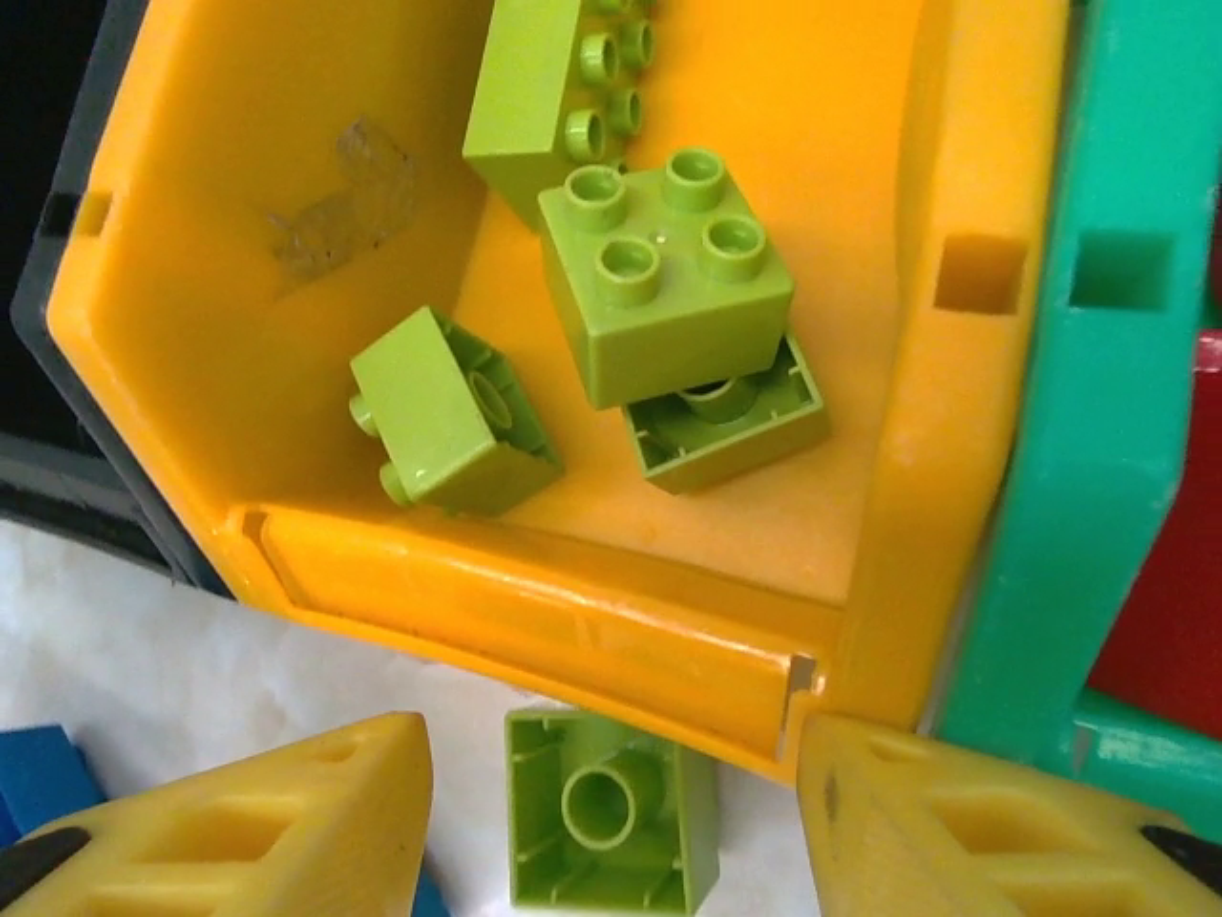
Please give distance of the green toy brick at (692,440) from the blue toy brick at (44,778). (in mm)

Approx. 179 mm

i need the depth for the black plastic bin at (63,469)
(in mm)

Approx. 150 mm

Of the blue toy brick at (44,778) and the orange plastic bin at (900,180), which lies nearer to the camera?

The orange plastic bin

